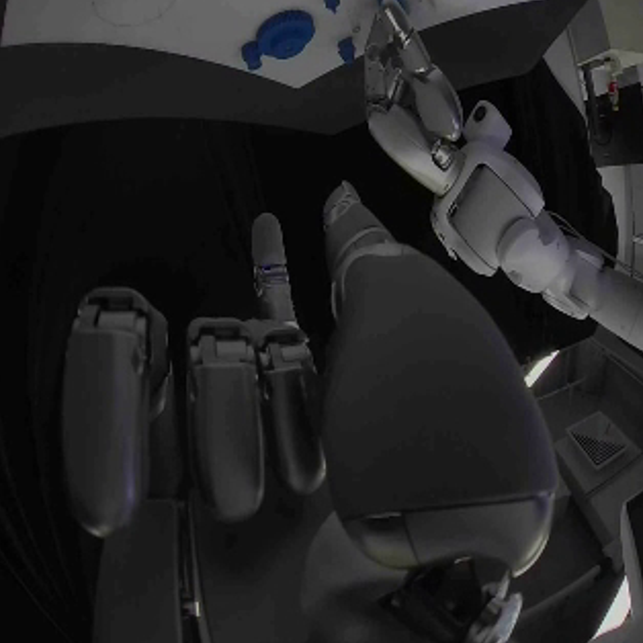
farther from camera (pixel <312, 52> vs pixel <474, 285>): Pixel <474, 285>.
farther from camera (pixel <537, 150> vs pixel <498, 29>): Pixel <537, 150>.
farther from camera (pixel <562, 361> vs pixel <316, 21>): Pixel <562, 361>.
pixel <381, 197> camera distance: 0.97 m.
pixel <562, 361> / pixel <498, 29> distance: 3.00 m.
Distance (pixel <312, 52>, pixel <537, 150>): 1.26 m.
